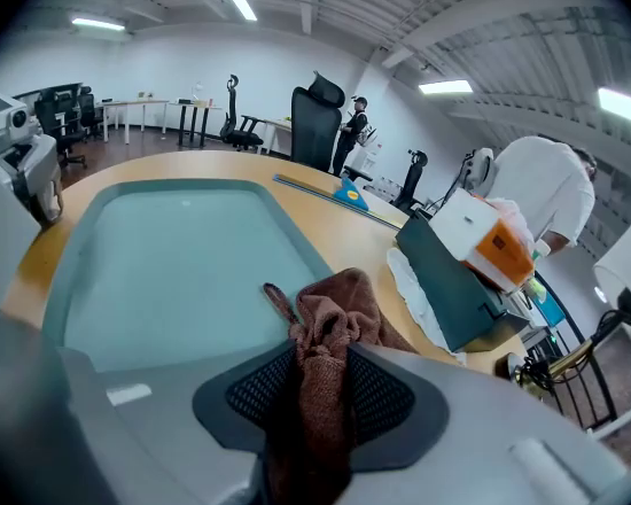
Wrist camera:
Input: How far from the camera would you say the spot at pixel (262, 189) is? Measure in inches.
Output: 10.6 inches
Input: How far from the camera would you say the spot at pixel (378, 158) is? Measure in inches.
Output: 142.4 inches
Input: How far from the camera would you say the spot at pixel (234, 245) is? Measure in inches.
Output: 6.8 inches
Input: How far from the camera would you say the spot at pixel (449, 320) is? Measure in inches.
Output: 6.8 inches
